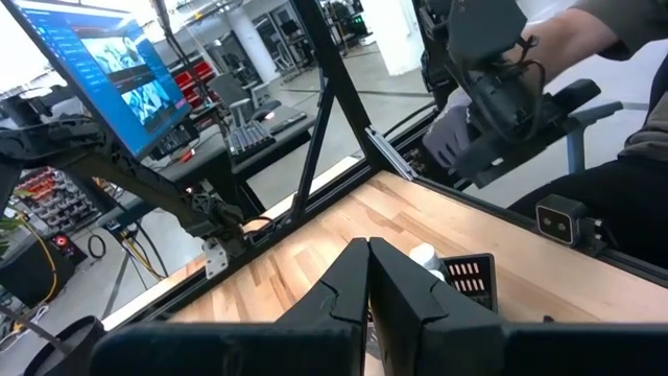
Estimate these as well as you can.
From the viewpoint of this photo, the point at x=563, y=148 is 181.9 cm away.
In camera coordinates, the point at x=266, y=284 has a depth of 62.1 cm.
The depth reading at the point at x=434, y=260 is 34.8 cm.
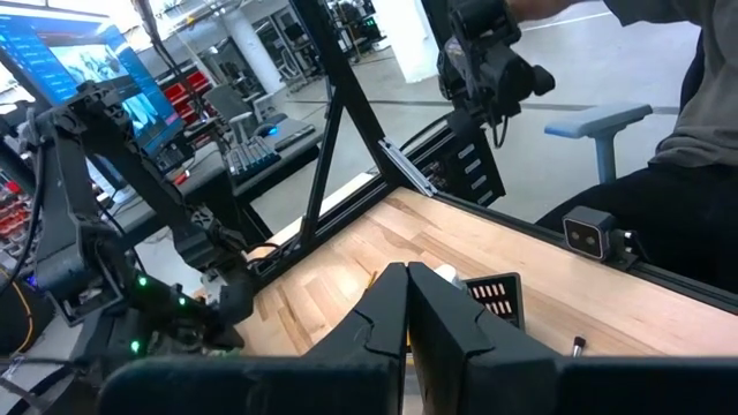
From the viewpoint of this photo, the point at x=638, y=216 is 63.2 cm away.
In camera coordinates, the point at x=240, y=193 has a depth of 111.2 cm.
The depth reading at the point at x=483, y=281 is 39.0 cm.
